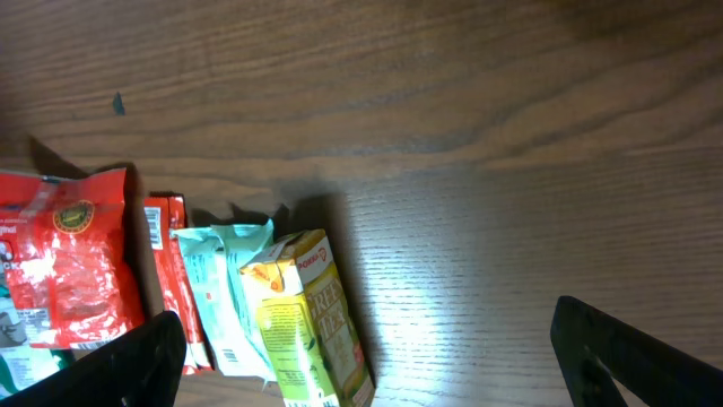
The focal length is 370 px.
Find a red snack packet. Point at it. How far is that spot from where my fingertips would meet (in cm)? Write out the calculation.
Where the fingertips would meet: at (357, 336), depth ≈ 9.5 cm
Red snack packet: at (71, 282), depth ≈ 27.9 cm
Forward = object depth − fingertip depth = 27.9 − 9.5 = 18.4 cm
Right of the fingertips ≈ -22.0 cm
Down from the fingertips ≈ 2.7 cm
Total distance = √(forward² + right² + down²) = √(18.4² + (-22.0)² + 2.7²) = 28.8 cm
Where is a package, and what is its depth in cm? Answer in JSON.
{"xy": [302, 311], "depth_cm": 21.0}
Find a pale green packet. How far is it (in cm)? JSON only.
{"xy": [219, 248], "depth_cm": 25.2}
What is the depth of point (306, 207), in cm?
25.5
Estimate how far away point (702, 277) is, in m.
0.202
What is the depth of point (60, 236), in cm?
26.8
